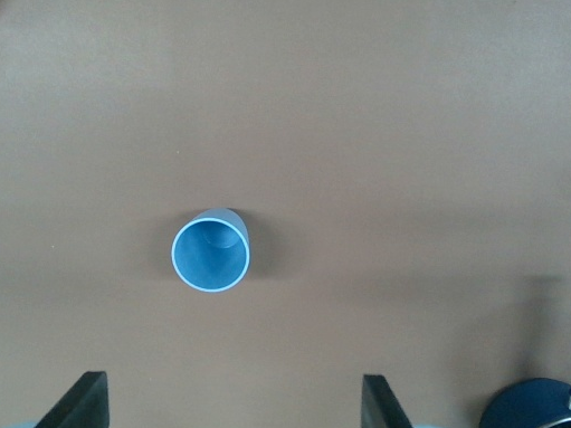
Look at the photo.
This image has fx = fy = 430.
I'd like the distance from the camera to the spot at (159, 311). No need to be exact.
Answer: Around 56 cm
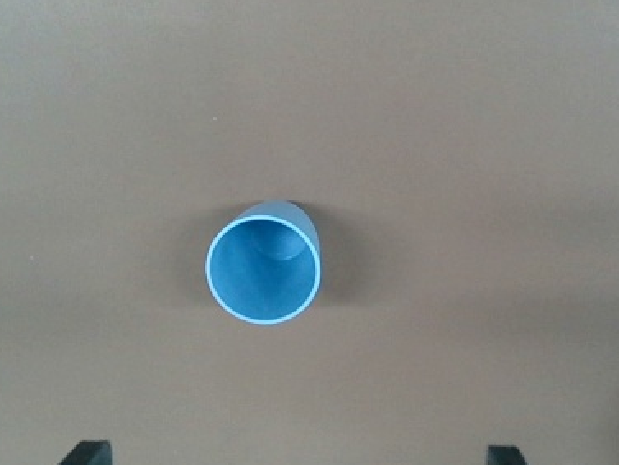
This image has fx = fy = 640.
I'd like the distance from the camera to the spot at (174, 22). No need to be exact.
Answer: Around 50 cm
